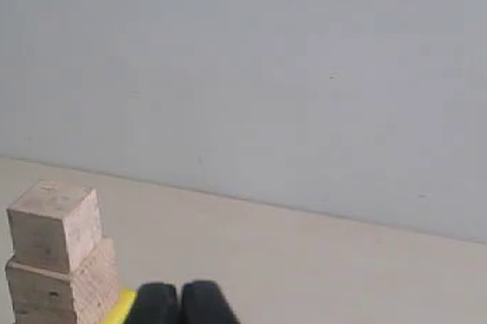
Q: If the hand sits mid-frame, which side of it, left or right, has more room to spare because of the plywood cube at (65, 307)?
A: Right
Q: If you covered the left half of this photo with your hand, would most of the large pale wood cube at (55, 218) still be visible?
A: No
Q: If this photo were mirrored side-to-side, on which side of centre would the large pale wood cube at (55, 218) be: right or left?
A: Right
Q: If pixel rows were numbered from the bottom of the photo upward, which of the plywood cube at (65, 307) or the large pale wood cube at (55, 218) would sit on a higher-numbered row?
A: The large pale wood cube
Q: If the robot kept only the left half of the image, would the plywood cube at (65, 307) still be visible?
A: Yes
